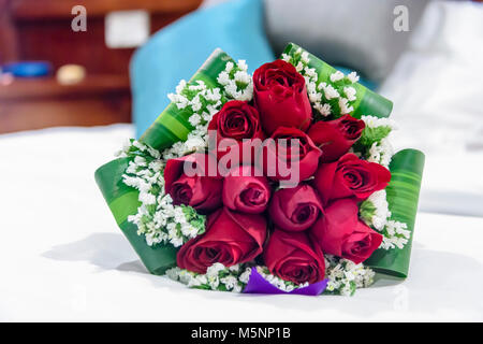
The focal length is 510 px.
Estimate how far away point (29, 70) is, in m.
2.668
